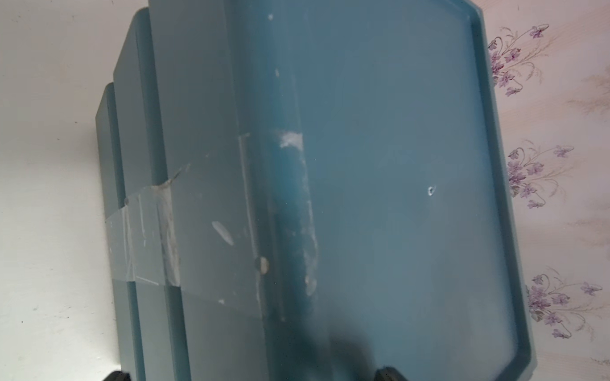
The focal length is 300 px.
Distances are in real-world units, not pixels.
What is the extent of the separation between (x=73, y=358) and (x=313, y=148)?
25.2 cm

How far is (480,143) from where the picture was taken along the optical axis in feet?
0.644

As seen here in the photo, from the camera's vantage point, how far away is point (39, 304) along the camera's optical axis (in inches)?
7.53

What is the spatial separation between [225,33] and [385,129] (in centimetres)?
7.0

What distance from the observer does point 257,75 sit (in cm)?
8.2

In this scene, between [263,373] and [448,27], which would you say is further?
[448,27]

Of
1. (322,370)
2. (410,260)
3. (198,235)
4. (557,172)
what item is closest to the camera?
(322,370)

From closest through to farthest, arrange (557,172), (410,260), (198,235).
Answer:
(198,235) → (410,260) → (557,172)

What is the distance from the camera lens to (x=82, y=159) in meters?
0.230

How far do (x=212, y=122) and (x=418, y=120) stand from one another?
0.316ft

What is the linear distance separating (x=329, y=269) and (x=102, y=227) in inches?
9.02

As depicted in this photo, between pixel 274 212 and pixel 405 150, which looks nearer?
pixel 274 212

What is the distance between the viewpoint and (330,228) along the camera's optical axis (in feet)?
0.308

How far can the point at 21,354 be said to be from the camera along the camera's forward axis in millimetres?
178

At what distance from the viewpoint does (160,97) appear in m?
0.121

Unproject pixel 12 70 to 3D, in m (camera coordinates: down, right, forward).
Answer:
(-0.089, -0.229, 0.206)

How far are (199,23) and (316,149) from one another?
5.3cm

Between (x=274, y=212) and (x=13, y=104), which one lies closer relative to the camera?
(x=274, y=212)

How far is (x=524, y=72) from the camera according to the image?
0.697 meters

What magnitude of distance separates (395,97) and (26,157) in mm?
261

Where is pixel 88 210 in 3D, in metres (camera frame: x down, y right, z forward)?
(0.016, -0.183, 0.226)

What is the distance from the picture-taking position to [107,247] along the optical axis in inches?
9.08

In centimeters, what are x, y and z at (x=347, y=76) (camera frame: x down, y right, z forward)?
(-3.7, 1.3, 11.2)
